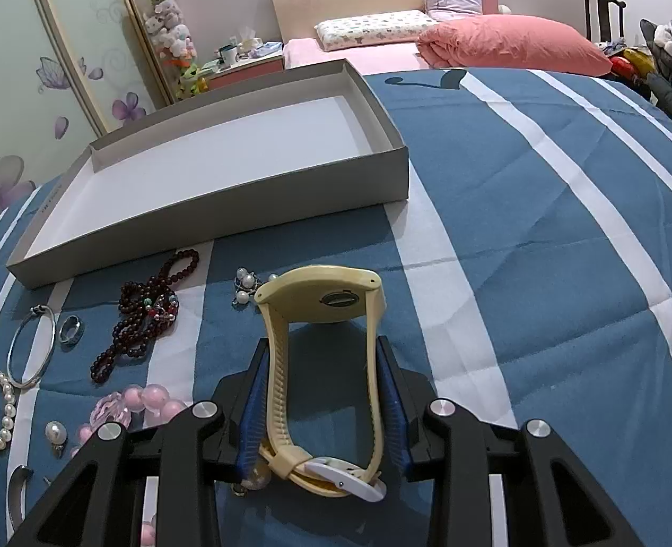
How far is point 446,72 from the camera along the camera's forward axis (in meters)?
0.317

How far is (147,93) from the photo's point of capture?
158.8 centimetres

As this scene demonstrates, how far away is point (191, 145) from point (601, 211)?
1.154ft

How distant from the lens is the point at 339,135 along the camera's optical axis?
24.3 cm

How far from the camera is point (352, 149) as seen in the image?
0.227 m

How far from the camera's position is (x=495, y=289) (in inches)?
5.51

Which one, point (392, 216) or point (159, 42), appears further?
point (159, 42)

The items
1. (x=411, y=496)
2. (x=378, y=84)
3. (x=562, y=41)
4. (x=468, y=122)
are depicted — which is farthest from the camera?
(x=562, y=41)

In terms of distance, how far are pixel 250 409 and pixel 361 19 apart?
2.055 m

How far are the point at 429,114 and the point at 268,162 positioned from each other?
0.144 meters

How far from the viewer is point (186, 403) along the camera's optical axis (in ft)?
0.419

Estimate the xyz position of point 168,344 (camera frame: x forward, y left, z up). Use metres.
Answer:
(0.149, 0.085, -0.037)

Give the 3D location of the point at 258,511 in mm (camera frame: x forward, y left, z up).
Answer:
(97, 28, -89)

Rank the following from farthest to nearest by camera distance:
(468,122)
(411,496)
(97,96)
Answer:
(97,96)
(468,122)
(411,496)

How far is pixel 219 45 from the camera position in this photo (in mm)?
1658

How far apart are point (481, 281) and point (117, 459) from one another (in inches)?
6.03

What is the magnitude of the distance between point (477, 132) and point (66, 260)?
329 millimetres

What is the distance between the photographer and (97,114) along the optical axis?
3.615ft

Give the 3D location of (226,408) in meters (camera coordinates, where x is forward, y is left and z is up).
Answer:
(0.079, 0.029, -0.036)

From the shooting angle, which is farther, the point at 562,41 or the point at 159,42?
the point at 159,42

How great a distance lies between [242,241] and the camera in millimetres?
185

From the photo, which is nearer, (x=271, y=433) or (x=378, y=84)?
(x=271, y=433)

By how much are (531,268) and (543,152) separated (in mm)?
123
